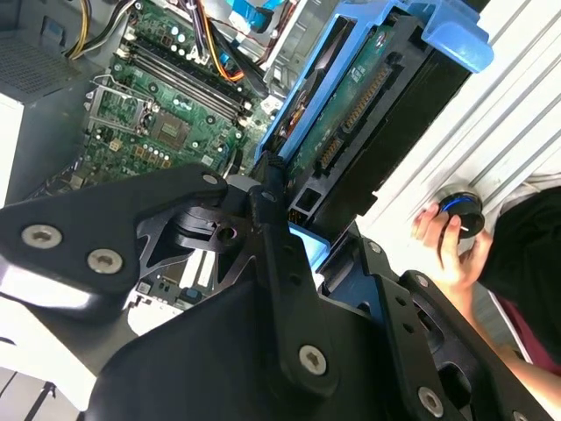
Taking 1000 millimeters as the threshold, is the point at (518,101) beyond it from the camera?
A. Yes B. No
B. No
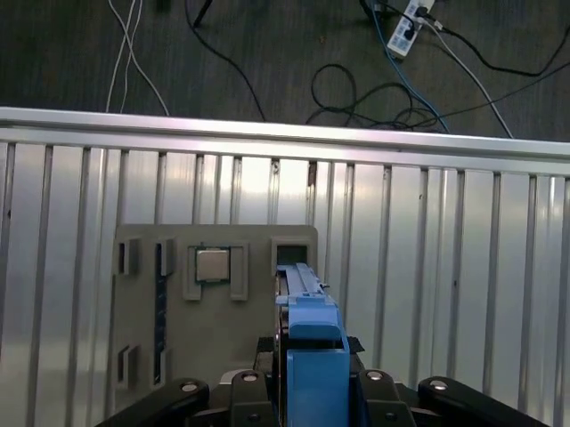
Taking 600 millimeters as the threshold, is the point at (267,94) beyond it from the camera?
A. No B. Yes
B. Yes
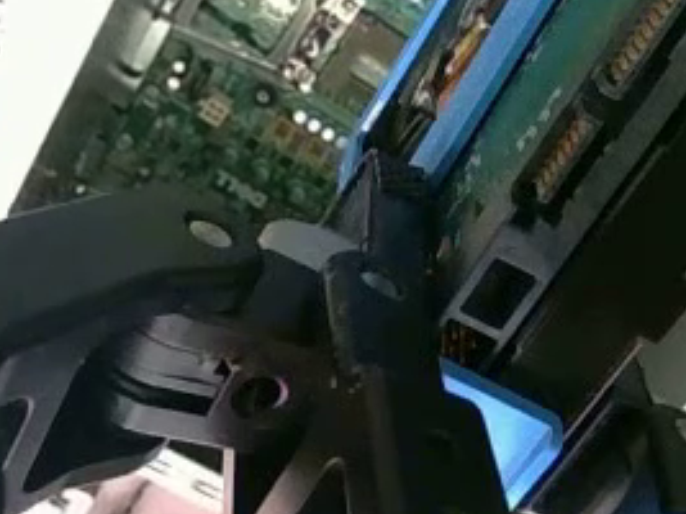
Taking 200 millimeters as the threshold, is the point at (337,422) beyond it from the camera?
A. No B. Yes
A. No
